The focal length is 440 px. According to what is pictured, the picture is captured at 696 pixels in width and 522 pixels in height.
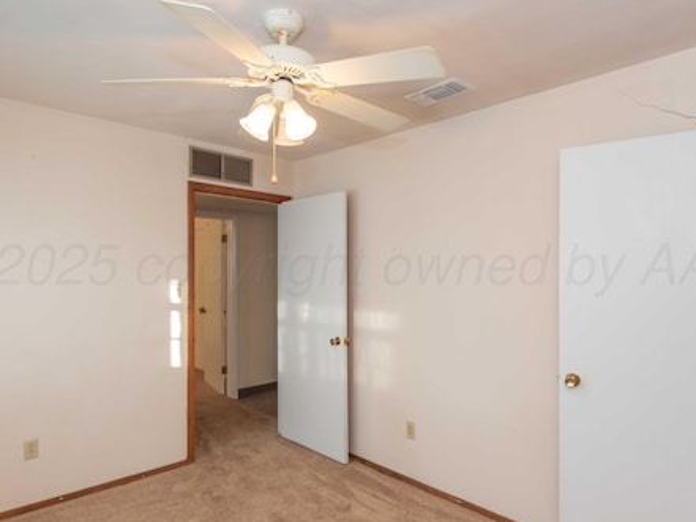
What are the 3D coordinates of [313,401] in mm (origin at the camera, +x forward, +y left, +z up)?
(3559, 281, -1152)

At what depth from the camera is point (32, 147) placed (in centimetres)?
271

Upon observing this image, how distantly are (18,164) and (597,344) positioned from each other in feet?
11.1

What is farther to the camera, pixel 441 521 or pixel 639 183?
pixel 441 521

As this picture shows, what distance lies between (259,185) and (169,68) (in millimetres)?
1640

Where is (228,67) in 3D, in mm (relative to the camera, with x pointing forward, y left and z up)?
(2127, 575, 932)

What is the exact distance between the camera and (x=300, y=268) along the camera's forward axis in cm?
375

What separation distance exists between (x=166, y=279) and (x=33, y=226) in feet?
2.87

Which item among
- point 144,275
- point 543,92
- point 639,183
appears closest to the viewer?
point 639,183

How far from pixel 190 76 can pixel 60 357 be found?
194 cm

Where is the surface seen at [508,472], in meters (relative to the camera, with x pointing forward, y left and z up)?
(2.52, -0.94, -1.24)

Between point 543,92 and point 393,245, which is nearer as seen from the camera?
point 543,92

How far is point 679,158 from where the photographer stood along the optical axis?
190 cm

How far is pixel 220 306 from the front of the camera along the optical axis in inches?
212

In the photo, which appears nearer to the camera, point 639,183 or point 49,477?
point 639,183

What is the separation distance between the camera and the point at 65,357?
282cm

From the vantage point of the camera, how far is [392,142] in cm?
321

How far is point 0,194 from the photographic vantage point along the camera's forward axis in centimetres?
261

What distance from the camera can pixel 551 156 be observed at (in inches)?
94.8

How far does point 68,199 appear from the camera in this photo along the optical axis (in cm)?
284

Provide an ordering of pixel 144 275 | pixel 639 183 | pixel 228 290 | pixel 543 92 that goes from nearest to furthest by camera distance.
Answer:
1. pixel 639 183
2. pixel 543 92
3. pixel 144 275
4. pixel 228 290

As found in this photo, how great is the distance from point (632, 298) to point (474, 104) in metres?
1.40

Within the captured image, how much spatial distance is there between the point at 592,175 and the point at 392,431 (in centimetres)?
215
